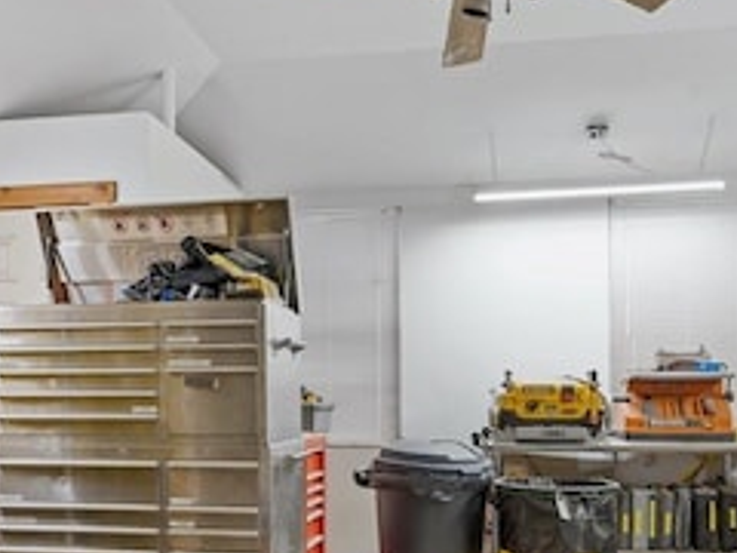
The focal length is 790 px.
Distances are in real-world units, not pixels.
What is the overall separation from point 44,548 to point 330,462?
87.5 inches

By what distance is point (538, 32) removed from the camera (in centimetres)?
403

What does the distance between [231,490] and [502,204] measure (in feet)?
9.87

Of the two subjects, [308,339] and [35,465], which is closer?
[35,465]

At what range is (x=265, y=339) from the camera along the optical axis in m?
2.78

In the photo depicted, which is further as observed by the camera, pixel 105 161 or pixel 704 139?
pixel 704 139

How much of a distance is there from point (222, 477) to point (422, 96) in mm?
2561

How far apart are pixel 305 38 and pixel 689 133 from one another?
219 centimetres

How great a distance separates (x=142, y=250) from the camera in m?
3.29

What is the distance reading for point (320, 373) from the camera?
5.21 meters

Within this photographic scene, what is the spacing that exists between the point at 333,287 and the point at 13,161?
6.83ft

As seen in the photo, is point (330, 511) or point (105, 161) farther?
point (330, 511)

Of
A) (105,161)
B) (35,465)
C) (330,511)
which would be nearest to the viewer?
(35,465)

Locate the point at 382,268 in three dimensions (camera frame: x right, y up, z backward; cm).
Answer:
(9, 0, -524)

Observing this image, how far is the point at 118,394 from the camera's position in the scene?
9.32 ft

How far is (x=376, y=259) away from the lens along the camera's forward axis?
5251mm

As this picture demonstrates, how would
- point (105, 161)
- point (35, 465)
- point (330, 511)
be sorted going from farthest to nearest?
point (330, 511), point (105, 161), point (35, 465)

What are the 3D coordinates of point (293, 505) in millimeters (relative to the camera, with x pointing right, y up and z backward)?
(-291, -899, -2962)

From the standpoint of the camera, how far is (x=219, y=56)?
433cm

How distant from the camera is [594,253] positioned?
5002 mm

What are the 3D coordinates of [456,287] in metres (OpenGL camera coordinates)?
(0.56, -0.11, -5.11)

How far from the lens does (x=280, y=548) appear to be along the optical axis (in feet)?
9.16

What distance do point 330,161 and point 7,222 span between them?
2.00 metres
